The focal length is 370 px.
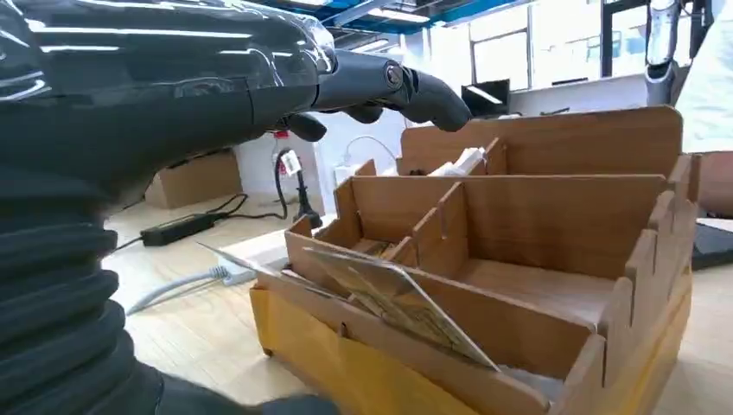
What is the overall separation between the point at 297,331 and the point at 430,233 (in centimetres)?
9.5

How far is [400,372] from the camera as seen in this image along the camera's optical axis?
152 millimetres

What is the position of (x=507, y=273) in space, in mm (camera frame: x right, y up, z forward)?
(80, -38, 218)

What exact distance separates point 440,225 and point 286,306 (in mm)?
102

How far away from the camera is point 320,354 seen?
0.663 ft

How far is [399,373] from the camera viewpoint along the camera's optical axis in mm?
152

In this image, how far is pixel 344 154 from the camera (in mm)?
527

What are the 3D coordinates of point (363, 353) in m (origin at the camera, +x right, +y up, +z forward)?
(-0.004, -0.066, 0.169)

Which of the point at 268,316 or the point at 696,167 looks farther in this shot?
the point at 268,316

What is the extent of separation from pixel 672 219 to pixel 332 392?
0.182 metres

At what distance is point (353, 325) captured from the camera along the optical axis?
0.169 metres

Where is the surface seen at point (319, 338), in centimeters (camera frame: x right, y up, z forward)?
(-2.8, -6.9, 19.8)

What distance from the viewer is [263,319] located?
24.6 cm

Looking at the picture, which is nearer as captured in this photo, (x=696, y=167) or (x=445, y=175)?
(x=696, y=167)

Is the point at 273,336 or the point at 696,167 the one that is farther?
the point at 273,336

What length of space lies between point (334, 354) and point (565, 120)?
0.616 feet

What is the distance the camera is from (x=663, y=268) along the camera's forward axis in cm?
14.7

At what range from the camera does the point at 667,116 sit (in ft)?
0.596

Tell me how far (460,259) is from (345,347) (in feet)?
0.308

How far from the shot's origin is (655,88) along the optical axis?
4.859ft

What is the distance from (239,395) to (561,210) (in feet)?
0.715
